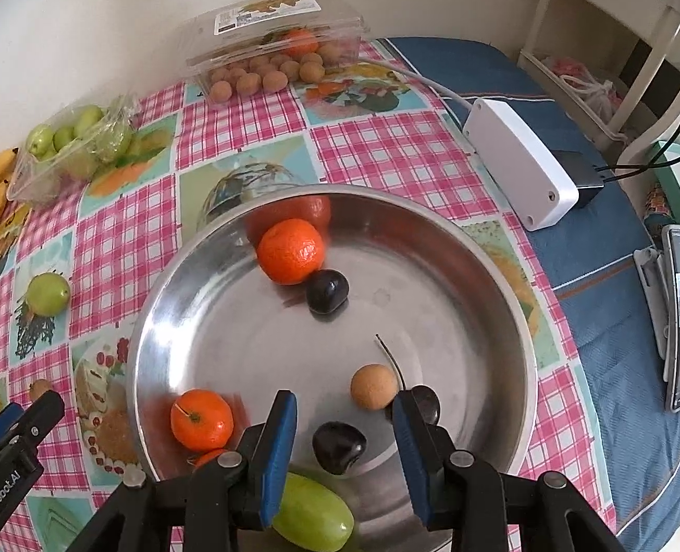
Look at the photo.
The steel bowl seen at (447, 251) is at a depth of 18.8 cm.
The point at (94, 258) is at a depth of 22.6 cm.
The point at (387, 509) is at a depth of 14.8 cm.
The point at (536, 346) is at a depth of 18.5 cm.
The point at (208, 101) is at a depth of 29.3 cm.
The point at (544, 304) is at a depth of 19.7 cm.
